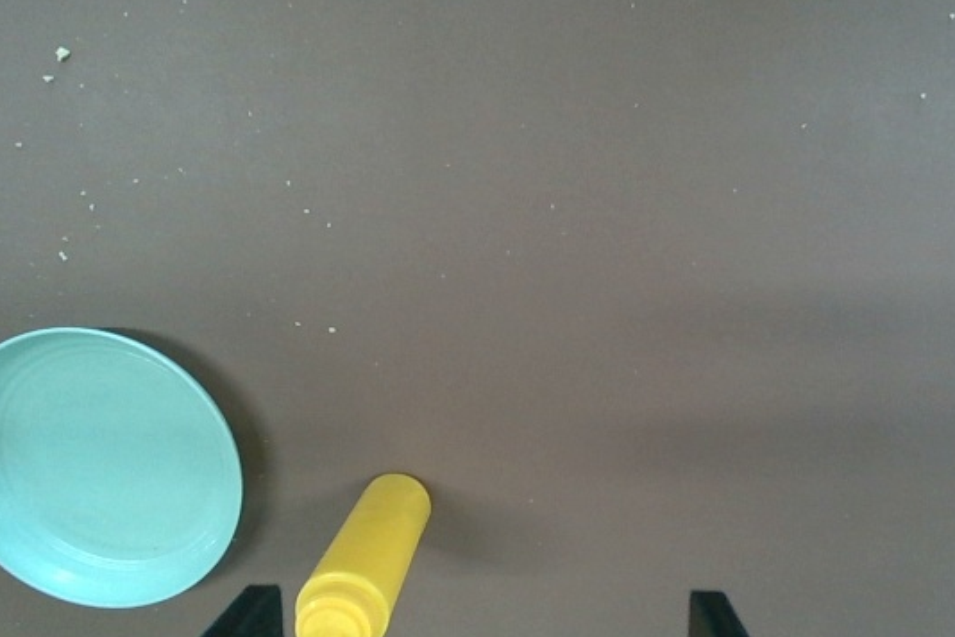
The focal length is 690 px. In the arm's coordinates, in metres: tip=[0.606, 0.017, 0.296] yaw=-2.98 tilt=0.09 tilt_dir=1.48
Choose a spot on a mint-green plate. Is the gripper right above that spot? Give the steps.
Mint-green plate: at (95, 467)
Going straight down, the gripper lands at: (526, 354)
Offset right in the image ≈ -0.299 m
Offset up in the image ≈ -0.079 m
Image right, in the arm's axes = (cos(yaw), sin(yaw)) = (cos(-2.98), sin(-2.98)) = (-0.987, -0.161)
Image up, in the arm's axes = (-sin(yaw), cos(yaw)) = (0.161, -0.987)
Move = offset right × image right + offset up × image up = -0.299 × (-0.987, -0.161) + (-0.079) × (0.161, -0.987) = (0.282, 0.126) m
Goal = tip + move = (0.606, 0.017) + (0.282, 0.126) = (0.888, 0.143) m
Length of the move = √(0.282² + 0.126²) = 0.309 m
Lined up (within 0.02 m)? 0.309 ≥ 0.02, so no
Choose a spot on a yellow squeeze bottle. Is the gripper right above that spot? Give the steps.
Yellow squeeze bottle: at (369, 569)
Going straight down, the gripper lands at: (526, 354)
Offset right in the image ≈ -0.081 m
Offset up in the image ≈ -0.092 m
Image right, in the arm's axes = (cos(yaw), sin(yaw)) = (cos(-2.98), sin(-2.98)) = (-0.987, -0.161)
Image up, in the arm's axes = (-sin(yaw), cos(yaw)) = (0.161, -0.987)
Move = offset right × image right + offset up × image up = -0.081 × (-0.987, -0.161) + (-0.092) × (0.161, -0.987) = (0.065, 0.104) m
Goal = tip + move = (0.606, 0.017) + (0.065, 0.104) = (0.671, 0.121) m
Length of the move = √(0.065² + 0.104²) = 0.123 m
Lined up (within 0.02 m)? 0.123 ≥ 0.02, so no
